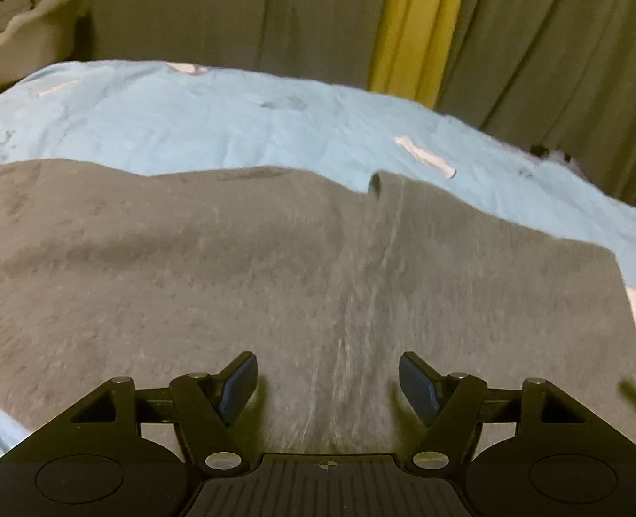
(1) What's the range from the camera to the spot at pixel (387, 115), in cm? Return JSON.
Solution: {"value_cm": 46.6}
(2) In this picture, how far from the camera is the spot at pixel (486, 293), in cm? Return JSON.
Solution: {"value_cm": 22.9}
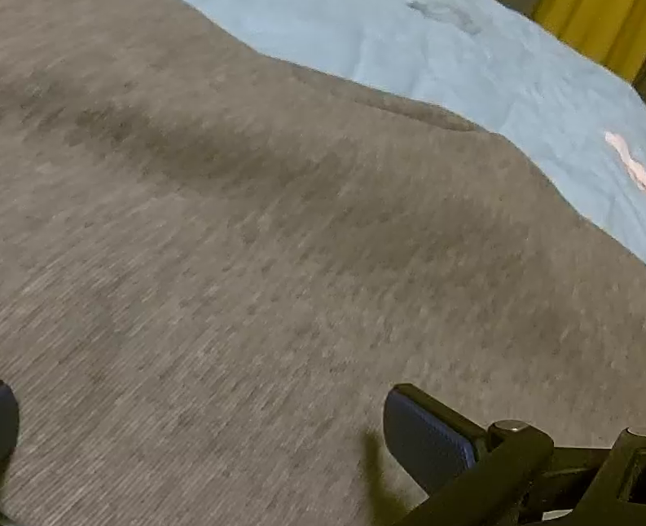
(3) What's the range from the camera to the spot at pixel (319, 361), in cm? Return JSON.
Solution: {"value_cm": 18.6}
(4) In this picture, how far from the camera is the spot at pixel (429, 168), in cm? Return JSON.
Solution: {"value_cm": 23.9}
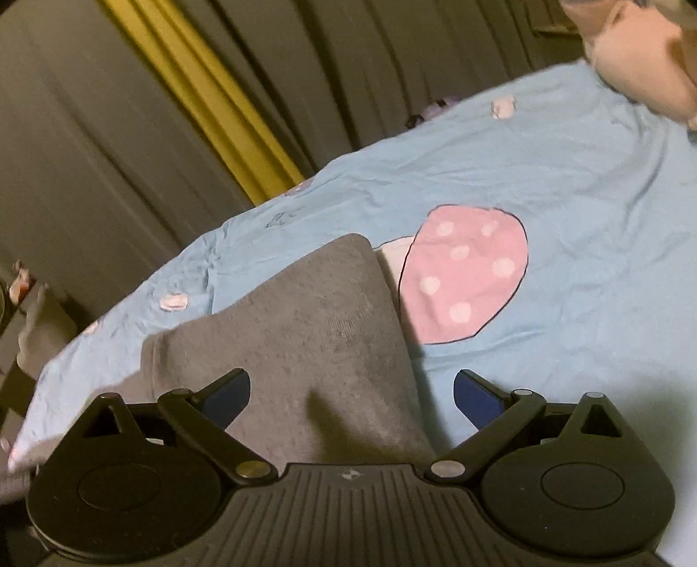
(5) What's the range from the camera to the spot at pixel (292, 61), in cm? Return JSON.
Solution: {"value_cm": 87.7}
(6) In this picture, how far from the camera is the spot at pixel (162, 173), in cm? Return JSON.
Solution: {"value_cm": 104.3}
